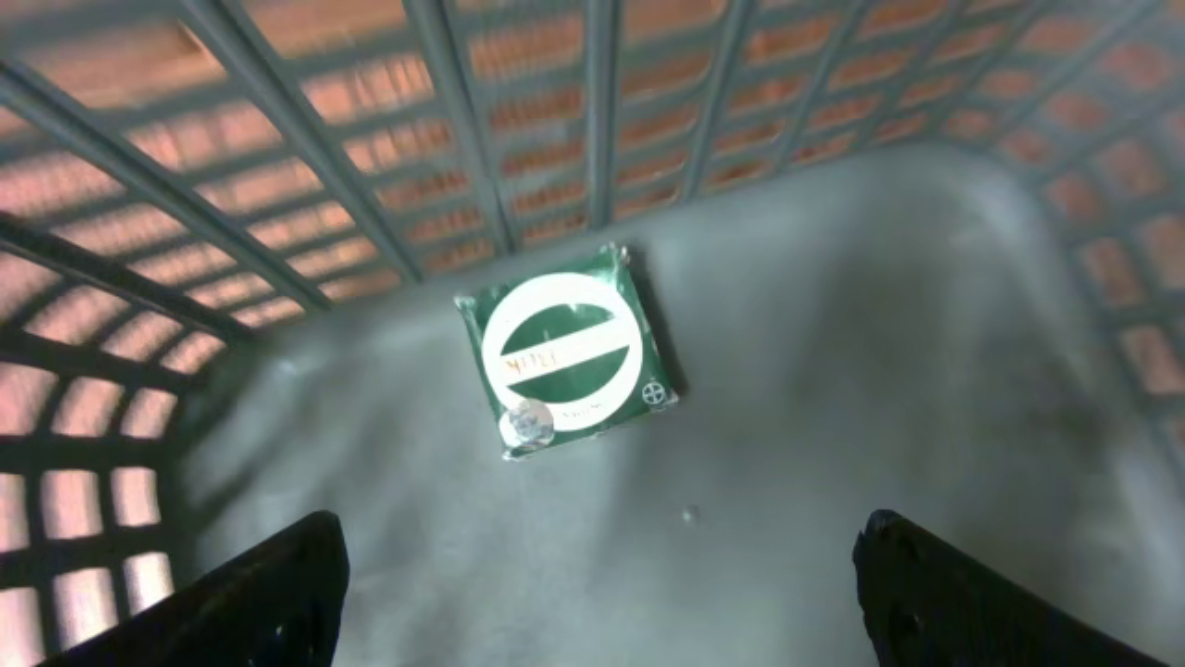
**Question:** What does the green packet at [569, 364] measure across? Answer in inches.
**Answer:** Around 2.4 in across.

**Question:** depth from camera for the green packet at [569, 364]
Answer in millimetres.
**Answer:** Approximately 211 mm.

